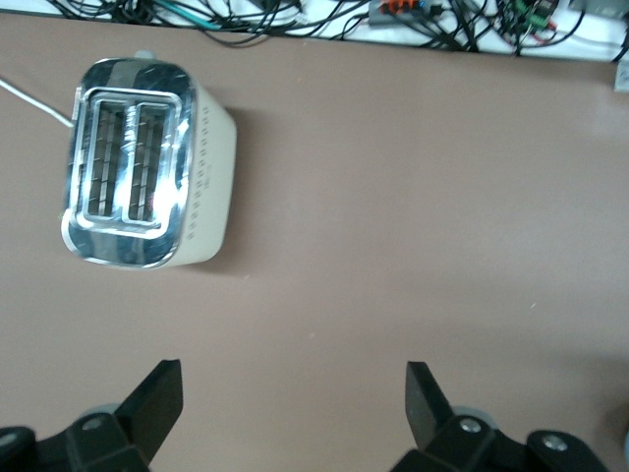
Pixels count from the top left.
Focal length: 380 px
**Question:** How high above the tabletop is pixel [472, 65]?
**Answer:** Its height is 0.000 m.

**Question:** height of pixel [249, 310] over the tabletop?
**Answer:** It's 0.000 m up.

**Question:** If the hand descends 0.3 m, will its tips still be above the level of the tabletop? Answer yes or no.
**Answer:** yes

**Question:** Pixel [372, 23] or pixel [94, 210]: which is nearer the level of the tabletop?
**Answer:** Pixel [372, 23] is lower.

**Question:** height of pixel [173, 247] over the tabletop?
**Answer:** Its height is 0.174 m.

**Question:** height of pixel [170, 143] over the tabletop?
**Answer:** It's 0.175 m up.

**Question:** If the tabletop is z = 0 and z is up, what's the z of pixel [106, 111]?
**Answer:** Its height is 0.154 m.

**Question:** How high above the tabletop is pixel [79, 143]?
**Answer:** It's 0.174 m up.

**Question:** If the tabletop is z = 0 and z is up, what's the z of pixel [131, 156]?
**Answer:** It's 0.171 m up.

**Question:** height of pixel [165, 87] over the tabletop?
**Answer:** It's 0.180 m up.

